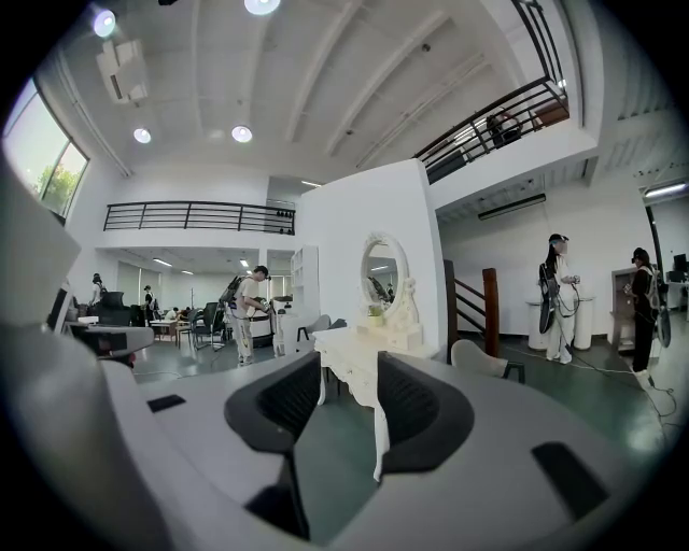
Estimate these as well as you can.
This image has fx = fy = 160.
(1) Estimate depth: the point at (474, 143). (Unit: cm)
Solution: 181.3
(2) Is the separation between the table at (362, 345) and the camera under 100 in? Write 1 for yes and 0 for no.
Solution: 1
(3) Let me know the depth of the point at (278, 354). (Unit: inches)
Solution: 97.9
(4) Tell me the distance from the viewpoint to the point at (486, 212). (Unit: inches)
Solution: 91.2
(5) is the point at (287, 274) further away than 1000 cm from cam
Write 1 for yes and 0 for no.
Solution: 0
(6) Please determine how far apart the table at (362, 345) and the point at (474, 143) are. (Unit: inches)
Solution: 132.0
